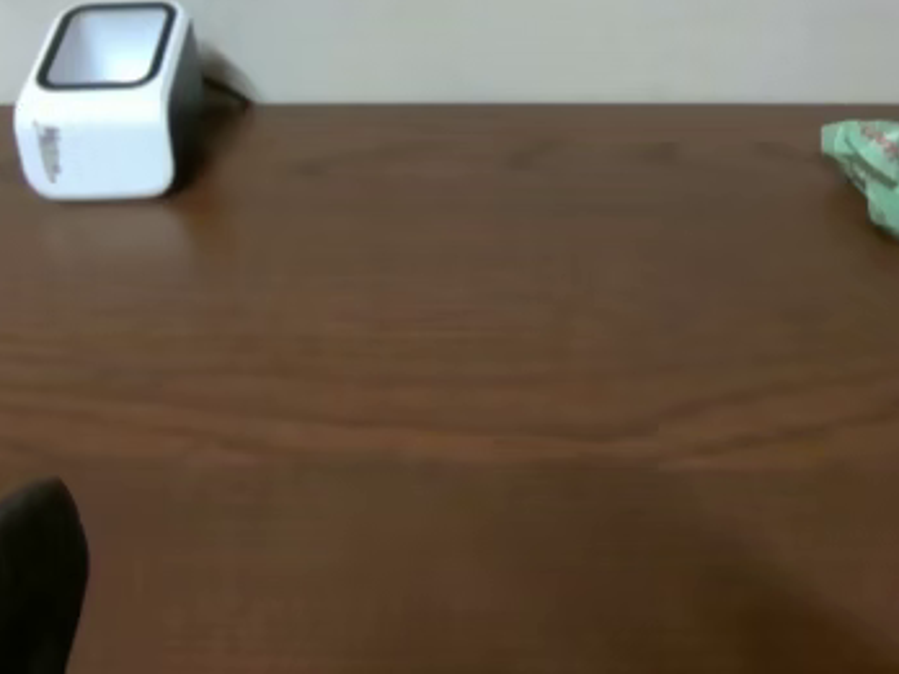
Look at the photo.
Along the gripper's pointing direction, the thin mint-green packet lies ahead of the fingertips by 37.2 centimeters.
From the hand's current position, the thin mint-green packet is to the right.
